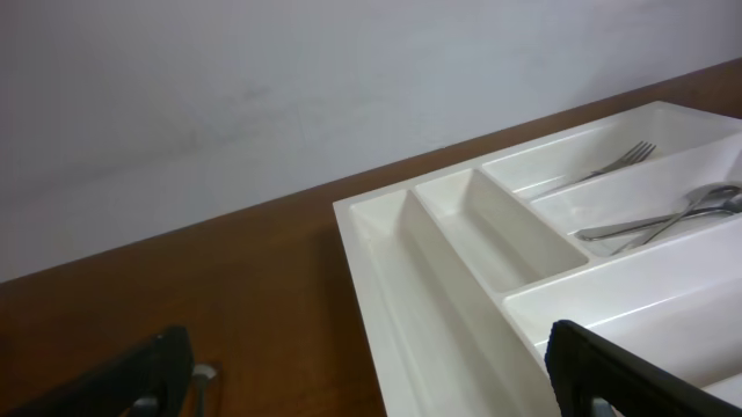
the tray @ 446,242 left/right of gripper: Right.
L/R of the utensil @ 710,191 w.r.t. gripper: Right.
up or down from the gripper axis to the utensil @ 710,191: Down.
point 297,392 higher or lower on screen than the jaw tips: Lower.
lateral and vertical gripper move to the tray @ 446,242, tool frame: Right by 6.7 cm, down by 10.3 cm.
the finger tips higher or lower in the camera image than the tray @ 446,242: Lower.
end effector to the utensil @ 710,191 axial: 27.0 cm.
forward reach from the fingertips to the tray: 21.9 cm.
